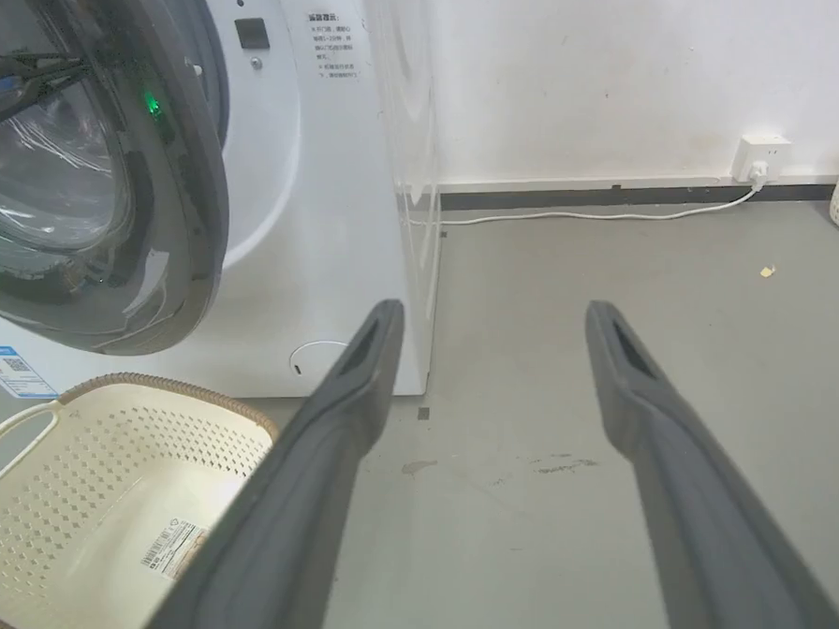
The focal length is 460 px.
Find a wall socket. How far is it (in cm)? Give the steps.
Position in the image: (760, 148)
Edges: (734, 158), (788, 158)
Size in pixels = 788 - 734 = 54 px
True size ~ 11.5 cm
Depth = focal length * true size / size in pixels = 460 * 11.5 / 54 = 98.0 cm
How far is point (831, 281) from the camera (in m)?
0.852
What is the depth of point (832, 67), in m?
0.874
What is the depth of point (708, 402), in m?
0.657
